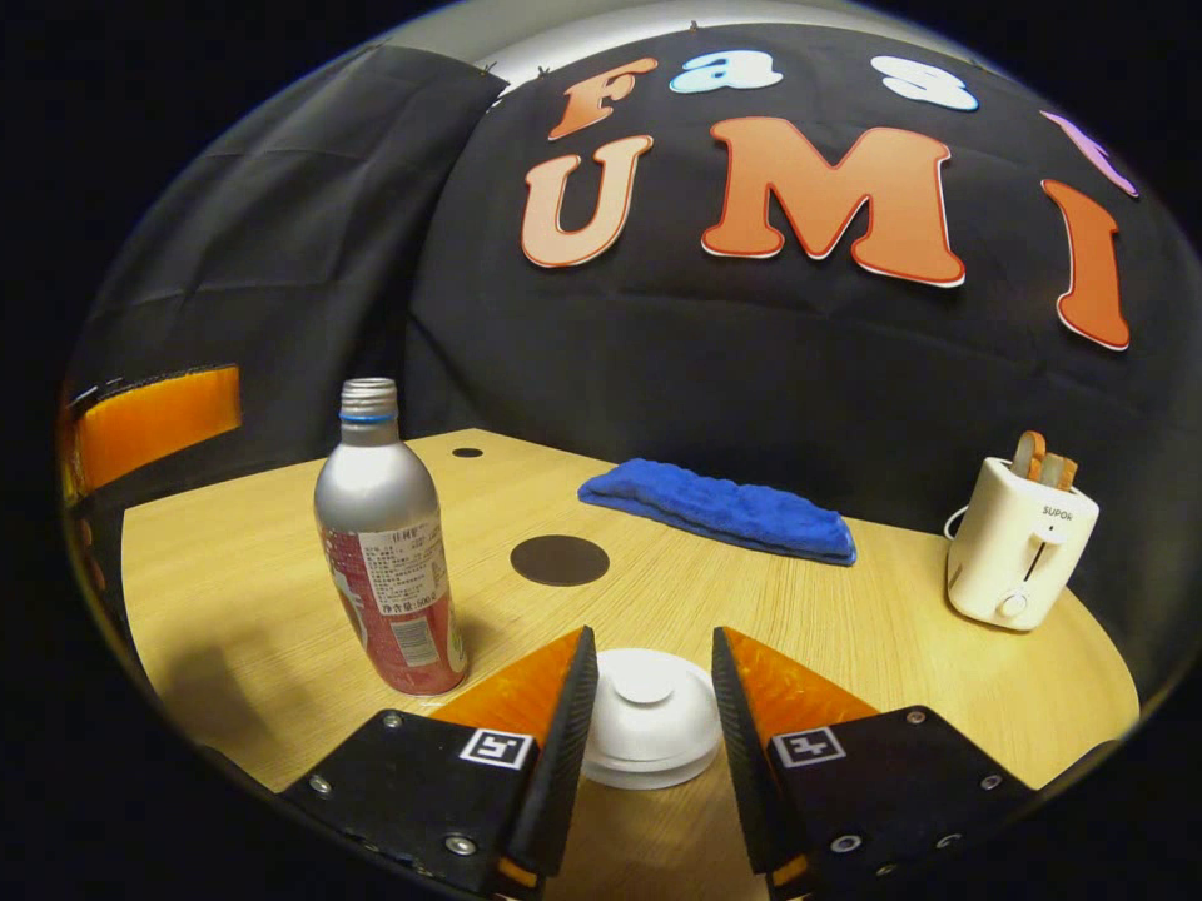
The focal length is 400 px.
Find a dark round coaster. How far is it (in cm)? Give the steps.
Position in the image: (554, 558)
Opposite edges: (511, 560), (609, 560)
Size in the image = 609 - 511 = 98 px
Actual size ≈ 9.9 cm
Distance from the camera = focal length * actual size / size in the image = 400 * 9.9 / 98 = 40.4 cm
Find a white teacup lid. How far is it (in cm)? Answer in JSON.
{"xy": [654, 715], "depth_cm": 13.4}
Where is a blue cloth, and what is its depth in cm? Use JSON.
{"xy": [754, 517], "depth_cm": 48.8}
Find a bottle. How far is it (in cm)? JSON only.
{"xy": [376, 502], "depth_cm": 13.6}
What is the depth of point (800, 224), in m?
0.447
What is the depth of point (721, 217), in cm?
50.1
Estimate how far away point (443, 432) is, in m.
0.934
